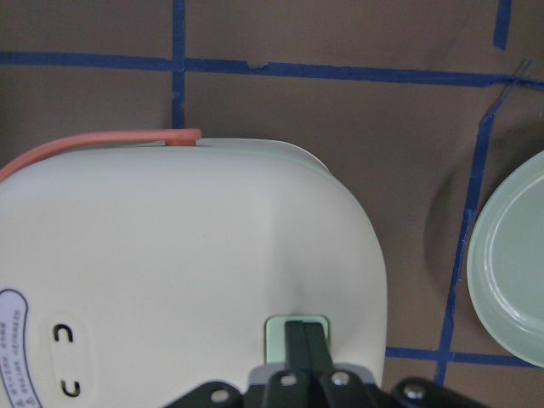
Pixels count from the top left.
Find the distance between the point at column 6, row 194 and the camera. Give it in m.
About 0.153 meters
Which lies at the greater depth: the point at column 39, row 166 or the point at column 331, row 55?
The point at column 331, row 55
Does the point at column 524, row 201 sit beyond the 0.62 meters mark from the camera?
No
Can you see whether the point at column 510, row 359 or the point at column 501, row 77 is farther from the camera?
The point at column 510, row 359
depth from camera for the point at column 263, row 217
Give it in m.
About 0.146 meters
